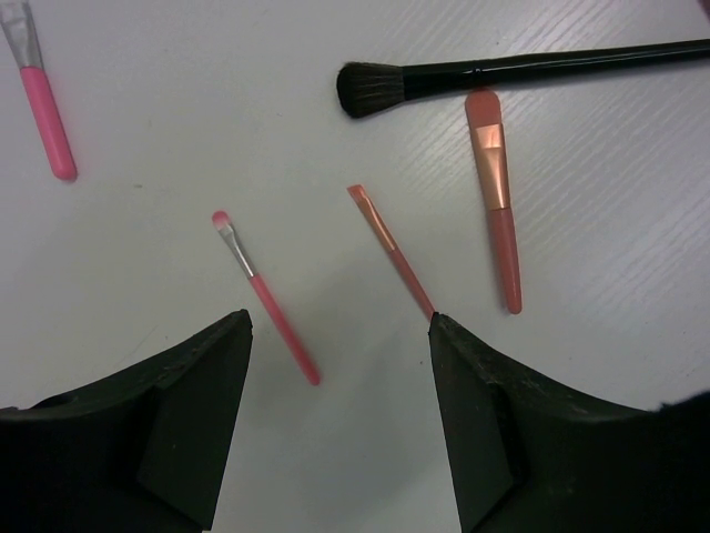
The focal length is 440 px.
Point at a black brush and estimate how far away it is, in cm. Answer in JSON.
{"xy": [371, 88], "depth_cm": 20.4}
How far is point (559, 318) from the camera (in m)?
0.213
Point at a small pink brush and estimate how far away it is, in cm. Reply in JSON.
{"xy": [220, 219], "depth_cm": 22.9}
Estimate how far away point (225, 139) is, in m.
0.223
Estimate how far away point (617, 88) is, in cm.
19.7
